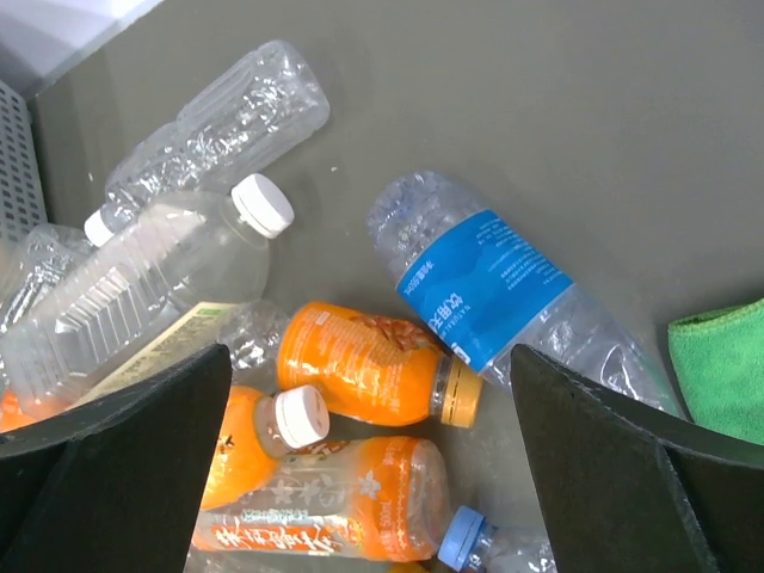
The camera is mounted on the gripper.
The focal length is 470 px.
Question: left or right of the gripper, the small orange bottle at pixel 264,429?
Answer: left

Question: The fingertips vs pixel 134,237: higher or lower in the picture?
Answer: lower

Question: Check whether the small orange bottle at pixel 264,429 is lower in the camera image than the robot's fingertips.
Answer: yes

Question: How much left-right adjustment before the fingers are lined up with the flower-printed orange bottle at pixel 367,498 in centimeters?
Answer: 0.4 cm to the left

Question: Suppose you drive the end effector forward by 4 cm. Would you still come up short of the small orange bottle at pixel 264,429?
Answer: no

